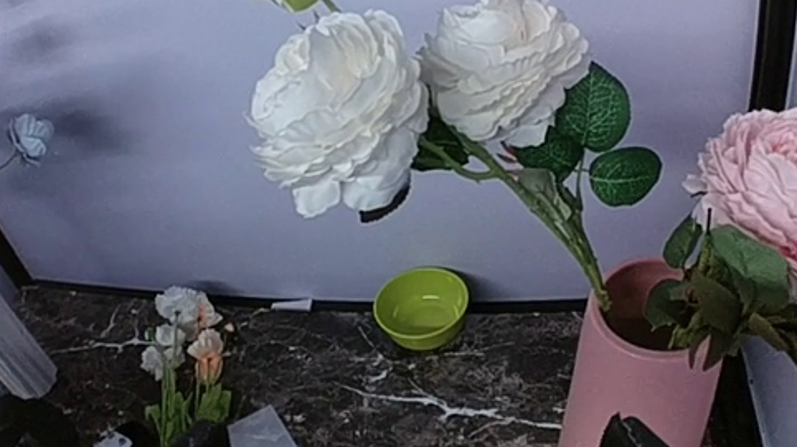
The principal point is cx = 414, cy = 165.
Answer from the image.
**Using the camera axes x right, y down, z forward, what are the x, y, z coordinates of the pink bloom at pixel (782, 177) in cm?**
[11.8, 0.4, 15.4]

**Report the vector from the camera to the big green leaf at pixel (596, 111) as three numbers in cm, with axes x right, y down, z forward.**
[8.3, -2.5, 24.7]

